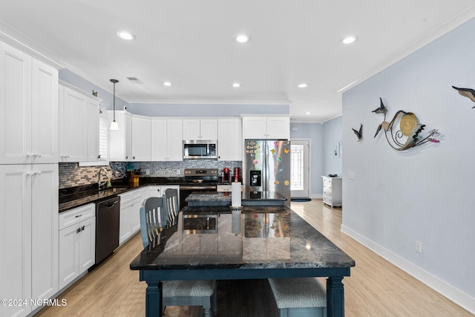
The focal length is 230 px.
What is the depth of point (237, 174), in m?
5.02
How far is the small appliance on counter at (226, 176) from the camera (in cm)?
505.5
